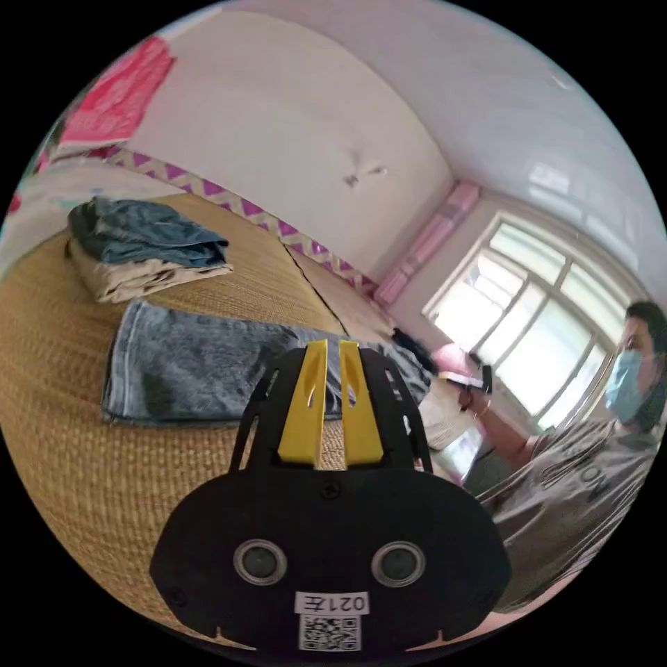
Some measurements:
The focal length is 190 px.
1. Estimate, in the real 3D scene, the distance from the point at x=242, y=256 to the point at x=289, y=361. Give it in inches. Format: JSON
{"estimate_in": 28.3}
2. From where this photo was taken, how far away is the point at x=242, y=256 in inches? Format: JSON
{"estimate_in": 25.7}
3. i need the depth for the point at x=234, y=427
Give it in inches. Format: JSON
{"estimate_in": 7.5}
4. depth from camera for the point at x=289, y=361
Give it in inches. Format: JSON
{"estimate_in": 4.0}
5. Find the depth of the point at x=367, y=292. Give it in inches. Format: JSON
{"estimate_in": 94.8}
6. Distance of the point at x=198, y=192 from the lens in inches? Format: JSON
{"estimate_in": 41.0}
